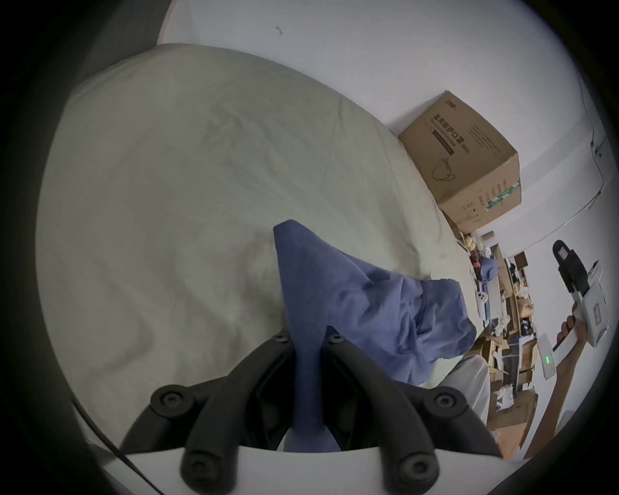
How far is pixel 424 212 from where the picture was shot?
1.669 ft

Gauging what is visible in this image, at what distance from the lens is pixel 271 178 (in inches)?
8.72

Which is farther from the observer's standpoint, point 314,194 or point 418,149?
point 418,149

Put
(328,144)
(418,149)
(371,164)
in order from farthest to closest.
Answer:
1. (418,149)
2. (371,164)
3. (328,144)

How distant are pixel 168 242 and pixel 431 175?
1.035 meters

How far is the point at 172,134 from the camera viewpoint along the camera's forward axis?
0.539ft

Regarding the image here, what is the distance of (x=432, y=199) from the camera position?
676 mm

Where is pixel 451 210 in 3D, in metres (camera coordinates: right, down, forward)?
(0.712, -0.189, 0.729)

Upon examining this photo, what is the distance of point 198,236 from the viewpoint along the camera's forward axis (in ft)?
0.484

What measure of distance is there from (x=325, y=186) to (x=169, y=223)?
0.221 metres

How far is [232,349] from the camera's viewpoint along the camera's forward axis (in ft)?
0.412

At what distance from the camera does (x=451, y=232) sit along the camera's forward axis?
2.207 ft

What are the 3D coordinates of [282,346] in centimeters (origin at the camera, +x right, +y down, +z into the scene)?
(-1.4, 4.8, 8.1)

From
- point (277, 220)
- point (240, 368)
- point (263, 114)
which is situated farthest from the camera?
point (263, 114)

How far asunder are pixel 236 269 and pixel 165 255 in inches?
2.59

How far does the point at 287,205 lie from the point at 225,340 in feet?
0.532

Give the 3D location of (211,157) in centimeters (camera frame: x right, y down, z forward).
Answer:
(-12.1, -11.1, 18.5)

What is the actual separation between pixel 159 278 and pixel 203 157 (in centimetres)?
14.9

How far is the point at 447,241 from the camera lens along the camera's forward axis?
1.866ft

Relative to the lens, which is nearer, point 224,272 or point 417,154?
point 224,272

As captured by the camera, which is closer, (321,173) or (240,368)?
(240,368)

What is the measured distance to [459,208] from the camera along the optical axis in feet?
2.314

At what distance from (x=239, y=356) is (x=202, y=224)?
0.122 m
